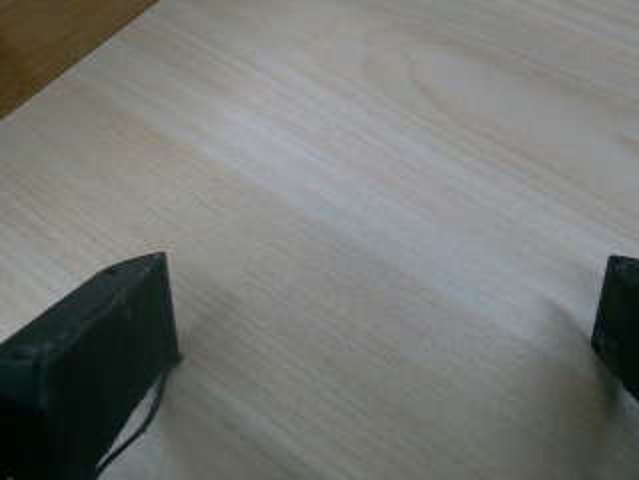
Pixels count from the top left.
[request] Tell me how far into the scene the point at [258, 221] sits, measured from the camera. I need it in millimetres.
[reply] Its depth is about 130 millimetres.
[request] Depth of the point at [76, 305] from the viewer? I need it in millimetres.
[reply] 68 millimetres.
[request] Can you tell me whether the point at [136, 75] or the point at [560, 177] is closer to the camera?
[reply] That would be the point at [560, 177].
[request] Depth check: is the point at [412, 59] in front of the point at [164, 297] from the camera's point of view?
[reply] No
